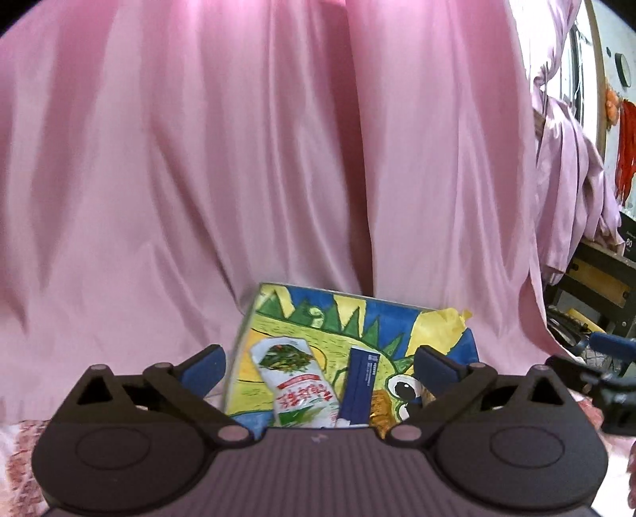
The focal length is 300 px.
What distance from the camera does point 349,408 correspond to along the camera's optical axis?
1.086 ft

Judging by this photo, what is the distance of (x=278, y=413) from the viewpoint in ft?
1.058

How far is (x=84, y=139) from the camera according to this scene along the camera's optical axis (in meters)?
0.281

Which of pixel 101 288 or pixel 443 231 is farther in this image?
pixel 443 231

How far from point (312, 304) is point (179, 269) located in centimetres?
21.6

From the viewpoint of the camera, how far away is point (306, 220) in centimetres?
43.5

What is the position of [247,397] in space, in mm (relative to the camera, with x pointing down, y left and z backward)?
(151, 88, -337)

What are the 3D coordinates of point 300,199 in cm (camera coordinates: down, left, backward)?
(-11.0, 2.6, -42.1)

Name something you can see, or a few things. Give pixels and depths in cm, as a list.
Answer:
- white packet [296, 388]: 33.5 cm
- cartoon-printed bag [318, 318]: 45.3 cm
- slim dark-blue stick pack [361, 384]: 36.4 cm

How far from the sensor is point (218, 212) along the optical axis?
1.220ft

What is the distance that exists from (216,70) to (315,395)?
0.412 metres

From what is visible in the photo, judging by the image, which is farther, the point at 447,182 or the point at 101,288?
the point at 447,182

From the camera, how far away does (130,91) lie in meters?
0.284

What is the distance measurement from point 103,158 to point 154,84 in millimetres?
125

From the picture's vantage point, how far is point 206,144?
321 mm

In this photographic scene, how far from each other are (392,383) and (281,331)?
0.178 m

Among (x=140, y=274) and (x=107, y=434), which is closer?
(x=107, y=434)

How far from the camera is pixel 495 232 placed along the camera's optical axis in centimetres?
44.1
